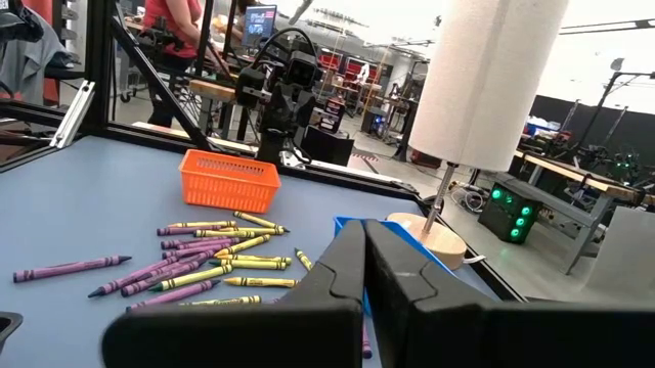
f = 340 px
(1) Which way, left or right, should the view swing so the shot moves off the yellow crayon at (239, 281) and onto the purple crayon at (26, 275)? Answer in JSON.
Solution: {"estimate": "left"}
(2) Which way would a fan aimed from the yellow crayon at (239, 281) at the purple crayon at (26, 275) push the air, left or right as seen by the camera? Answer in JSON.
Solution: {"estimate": "left"}
